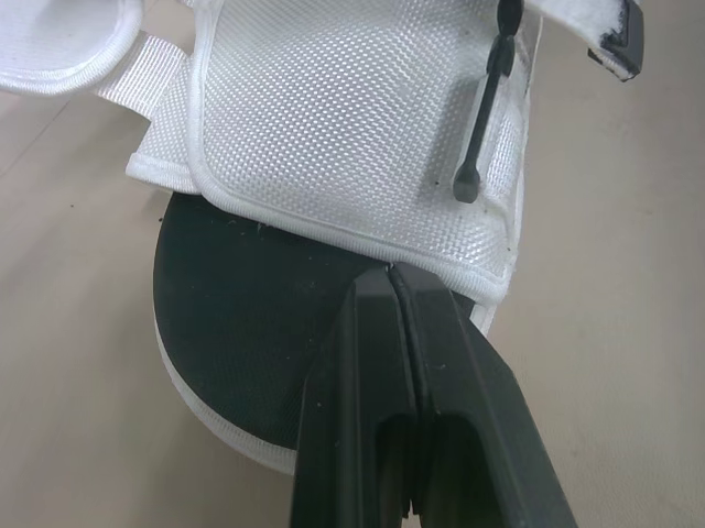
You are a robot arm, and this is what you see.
Q1. How far is point [611, 206] from point [444, 107]? Answer in cm. Just the number.
A1. 6.7

Q2. Point [420, 186] or point [611, 206]: which one is farther away from the camera?
A2. point [611, 206]

Q3. At what distance from the camera does point [444, 107] appear? Answer in cm. Just the number.
A3. 9.5

Q4. Point [595, 182]: how much farther than point [673, 475]? Answer in cm. Just the number.
A4. 4.7

Q5. What is the depth value of point [51, 414]? Answer in cm. Just the number.
A5. 11.9

Q6. Work out how far point [148, 481] is from the camera's viewpoint. Answer in cm. Just the number.
A6. 10.2

